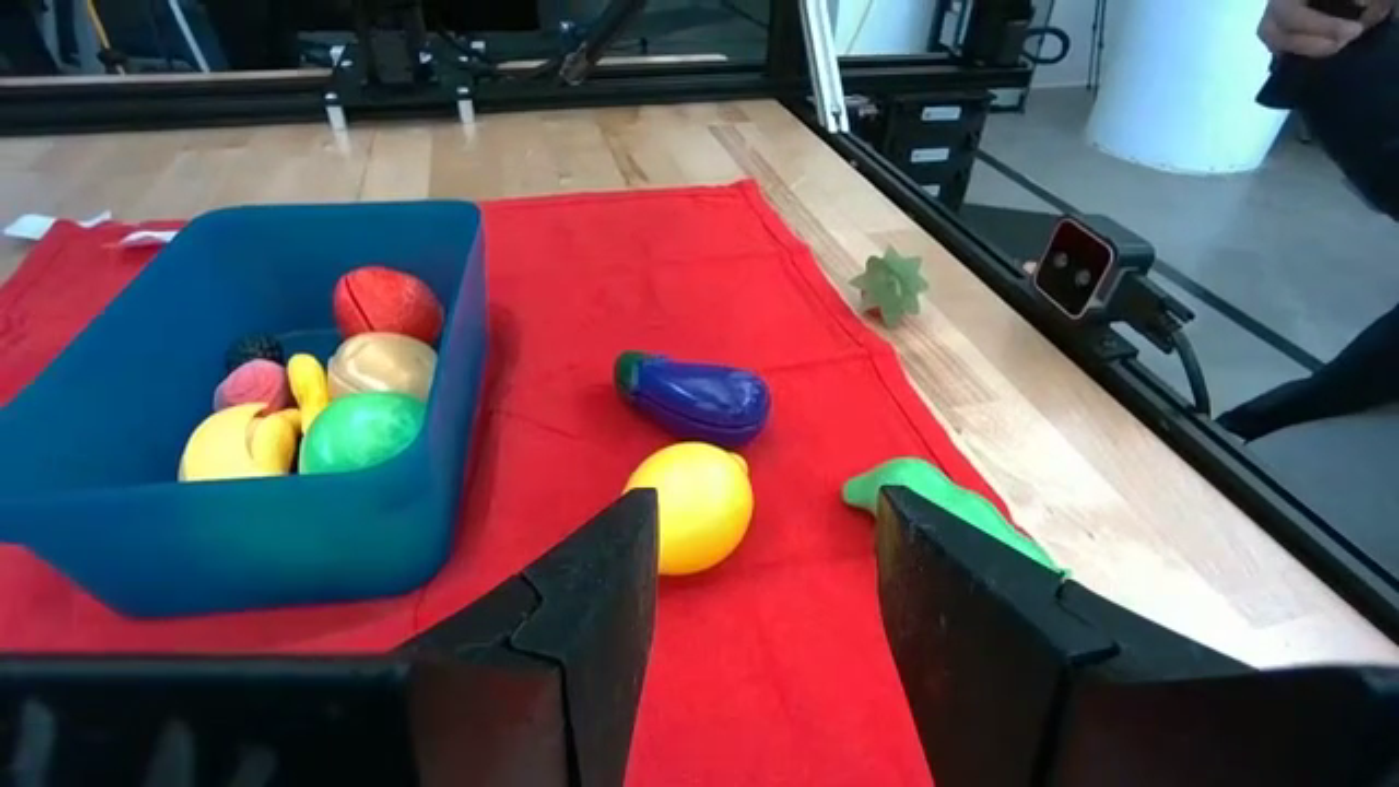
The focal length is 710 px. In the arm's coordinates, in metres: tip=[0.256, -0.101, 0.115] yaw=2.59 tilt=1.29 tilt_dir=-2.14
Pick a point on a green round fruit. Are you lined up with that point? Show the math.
Green round fruit: at (359, 429)
Going straight down, the gripper lands: below the picture
Offset right in the picture ≈ -0.124 m
Offset up in the picture ≈ 0.109 m
Picture right, in the arm's axes = (cos(yaw), sin(yaw)) = (cos(2.59), sin(2.59)) = (-0.852, 0.524)
Picture up, in the arm's axes = (-sin(yaw), cos(yaw)) = (-0.524, -0.852)
Move = offset right × picture right + offset up × picture up = -0.124 × (-0.852, 0.524) + 0.109 × (-0.524, -0.852) = (0.049, -0.158) m
Target = tip + move = (0.256, -0.101) + (0.049, -0.158) = (0.305, -0.259) m
Length of the move = √(0.049² + (-0.158)²) = 0.165 m
Lined up (within 0.02 m)? 0.165 ≥ 0.02, so no
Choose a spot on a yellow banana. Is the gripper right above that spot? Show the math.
Yellow banana: at (237, 444)
Going straight down, the gripper lands: below the picture
Offset right in the picture ≈ -0.174 m
Offset up in the picture ≈ 0.116 m
Picture right, in the arm's axes = (cos(yaw), sin(yaw)) = (cos(2.59), sin(2.59)) = (-0.852, 0.524)
Picture up, in the arm's axes = (-sin(yaw), cos(yaw)) = (-0.524, -0.852)
Move = offset right × picture right + offset up × picture up = -0.174 × (-0.852, 0.524) + 0.116 × (-0.524, -0.852) = (0.087, -0.190) m
Target = tip + move = (0.256, -0.101) + (0.087, -0.190) = (0.343, -0.291) m
Length of the move = √(0.087² + (-0.190)²) = 0.209 m
Lined up (within 0.02 m)? 0.209 ≥ 0.02, so no
